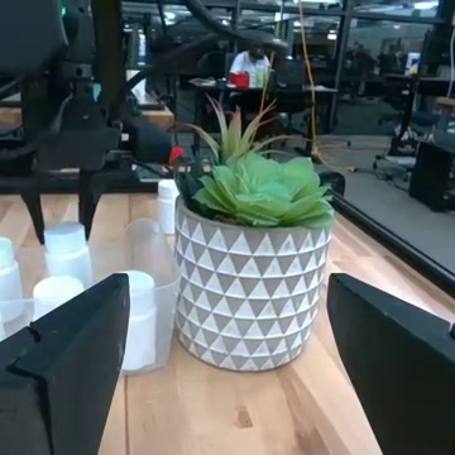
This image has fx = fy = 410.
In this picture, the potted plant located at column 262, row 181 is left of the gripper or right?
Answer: Easy: right.
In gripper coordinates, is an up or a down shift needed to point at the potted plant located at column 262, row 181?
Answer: The gripper should go down.
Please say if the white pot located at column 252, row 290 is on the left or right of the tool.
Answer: Right, as far as I can tell.
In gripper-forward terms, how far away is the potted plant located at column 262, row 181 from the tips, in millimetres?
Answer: Around 209 millimetres forward.
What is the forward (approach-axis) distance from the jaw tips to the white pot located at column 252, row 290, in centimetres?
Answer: Something like 17.5 centimetres.
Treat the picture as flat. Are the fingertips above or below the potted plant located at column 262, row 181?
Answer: The fingertips appear below the potted plant located at column 262, row 181 in the picture.
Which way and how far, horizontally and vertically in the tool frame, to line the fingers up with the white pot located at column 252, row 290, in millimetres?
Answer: You'd move 28 millimetres right and 97 millimetres down.
